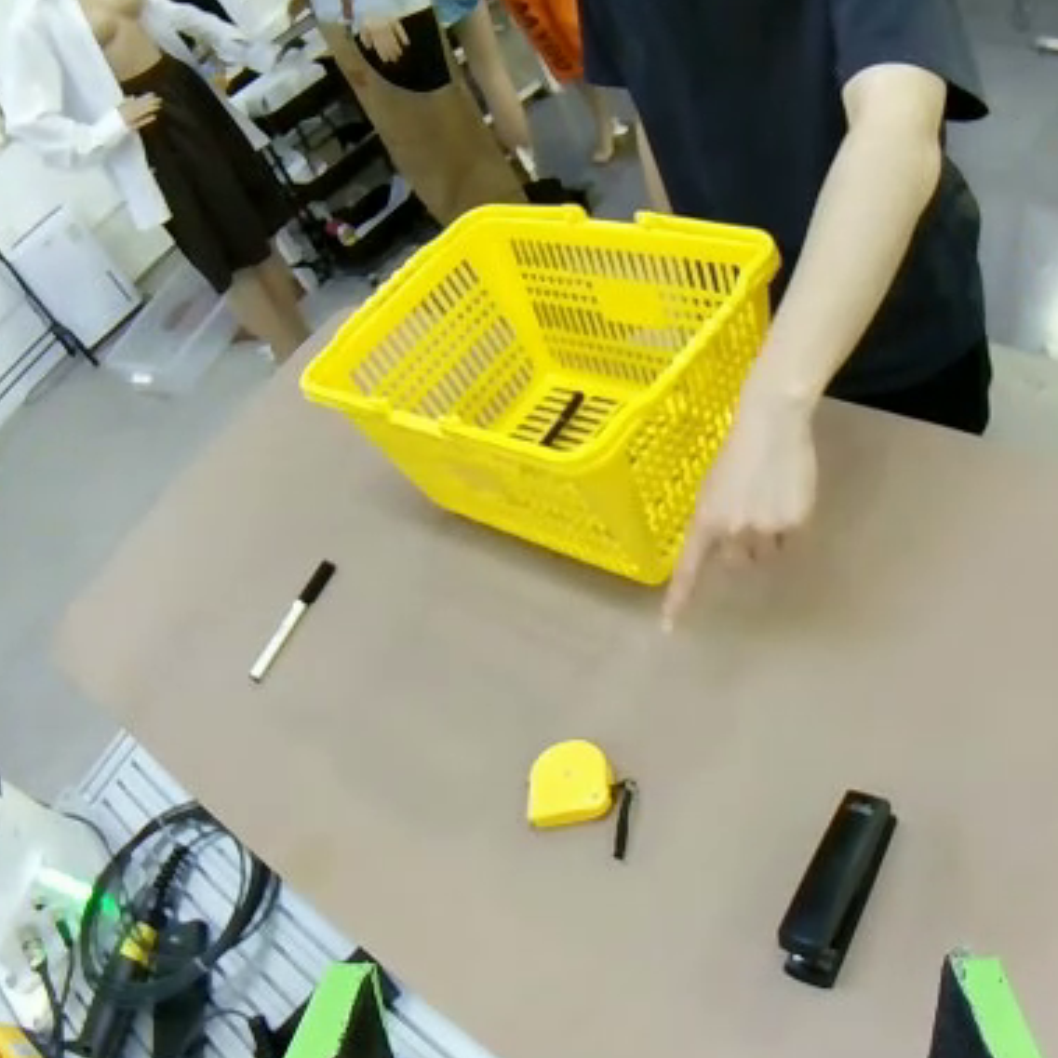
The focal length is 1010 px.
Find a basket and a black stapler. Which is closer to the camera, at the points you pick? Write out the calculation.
Basket: pixel (548, 367), depth ~ 97.3 cm
Black stapler: pixel (822, 919), depth ~ 56.8 cm
Compare the depths: 56.8 < 97.3
Answer: black stapler
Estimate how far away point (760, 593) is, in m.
0.769
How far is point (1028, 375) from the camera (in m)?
2.060
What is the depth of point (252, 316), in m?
2.457
